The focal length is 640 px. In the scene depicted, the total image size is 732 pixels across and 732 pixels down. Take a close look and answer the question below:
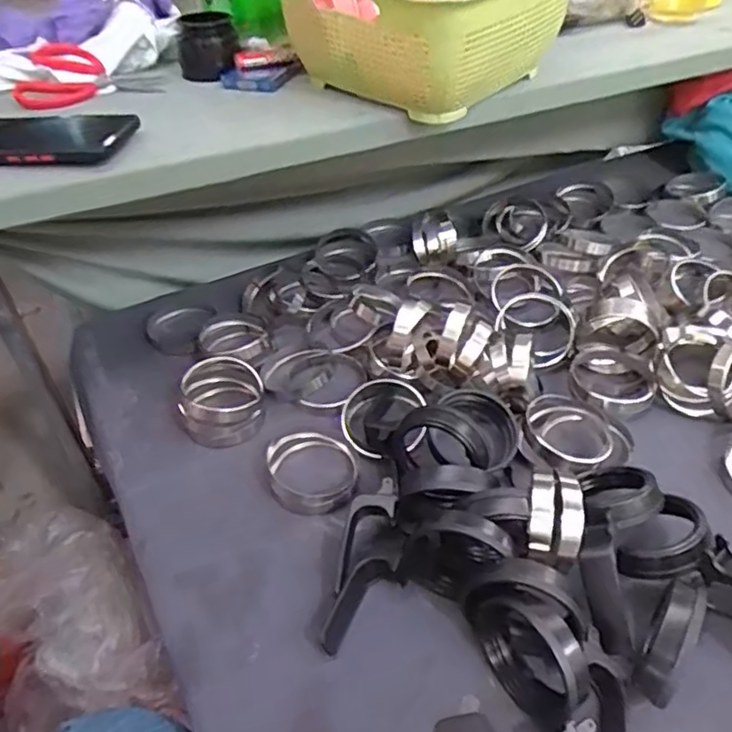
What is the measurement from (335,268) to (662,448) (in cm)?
39.2

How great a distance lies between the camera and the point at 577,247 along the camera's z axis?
715 mm

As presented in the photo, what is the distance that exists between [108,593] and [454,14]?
76.0cm

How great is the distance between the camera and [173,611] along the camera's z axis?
43.9cm

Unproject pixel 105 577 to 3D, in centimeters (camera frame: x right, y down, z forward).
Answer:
(-33.4, 27.1, 81.9)

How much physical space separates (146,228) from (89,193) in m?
0.20

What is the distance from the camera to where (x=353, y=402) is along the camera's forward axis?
0.57 metres

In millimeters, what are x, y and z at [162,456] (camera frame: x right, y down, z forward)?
(-173, 77, 545)

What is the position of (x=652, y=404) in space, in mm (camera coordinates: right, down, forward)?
(247, 33, 552)

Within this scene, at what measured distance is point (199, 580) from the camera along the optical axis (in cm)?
45.4

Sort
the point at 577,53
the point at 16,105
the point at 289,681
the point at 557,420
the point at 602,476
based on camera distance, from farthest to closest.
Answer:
1. the point at 577,53
2. the point at 16,105
3. the point at 557,420
4. the point at 602,476
5. the point at 289,681

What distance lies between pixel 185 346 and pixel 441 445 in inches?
11.22

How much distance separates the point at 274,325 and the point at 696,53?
0.56 m

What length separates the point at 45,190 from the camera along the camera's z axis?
0.49m

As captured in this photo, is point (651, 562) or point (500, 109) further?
point (500, 109)

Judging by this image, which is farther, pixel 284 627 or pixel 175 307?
pixel 175 307

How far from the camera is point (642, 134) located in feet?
3.07

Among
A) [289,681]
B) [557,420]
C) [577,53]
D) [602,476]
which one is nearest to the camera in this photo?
[289,681]

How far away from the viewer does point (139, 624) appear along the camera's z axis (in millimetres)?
809

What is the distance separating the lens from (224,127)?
24.10 inches

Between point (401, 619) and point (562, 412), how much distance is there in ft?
0.75

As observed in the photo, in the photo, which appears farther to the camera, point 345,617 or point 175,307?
point 175,307

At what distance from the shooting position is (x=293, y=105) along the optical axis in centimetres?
63.7
